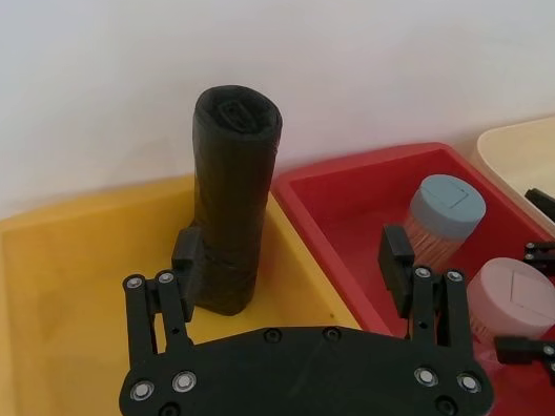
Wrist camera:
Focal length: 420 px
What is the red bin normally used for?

holding or sorting items

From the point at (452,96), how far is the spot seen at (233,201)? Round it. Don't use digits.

Twenty-five centimetres.

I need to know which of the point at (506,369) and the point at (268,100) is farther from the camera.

The point at (506,369).

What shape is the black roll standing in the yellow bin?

It is shaped like a tall cylinder.

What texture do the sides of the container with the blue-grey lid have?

vertical ridges

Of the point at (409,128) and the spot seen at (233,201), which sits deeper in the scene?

The point at (409,128).

